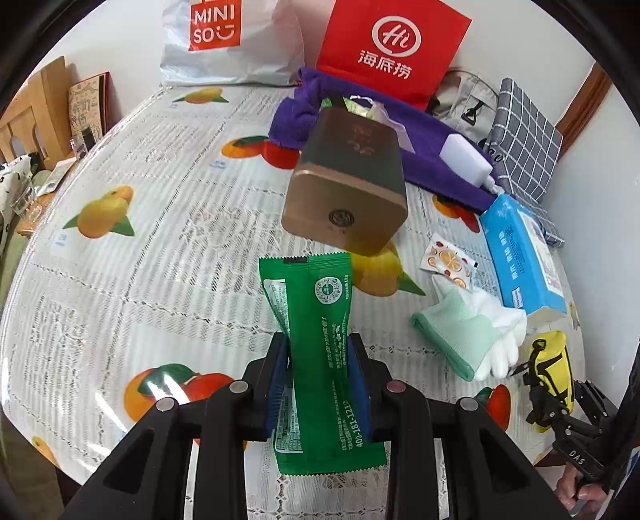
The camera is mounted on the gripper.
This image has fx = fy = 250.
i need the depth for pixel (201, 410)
roughly 2.7 inches
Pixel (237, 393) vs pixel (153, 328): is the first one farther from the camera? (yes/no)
no
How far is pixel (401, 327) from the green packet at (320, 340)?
roughly 3.3 inches
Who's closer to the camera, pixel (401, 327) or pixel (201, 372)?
pixel (201, 372)
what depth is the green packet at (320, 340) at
roughly 4.7 inches
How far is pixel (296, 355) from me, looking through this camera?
roughly 4.5 inches
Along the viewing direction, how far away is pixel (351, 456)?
roughly 3.6 inches
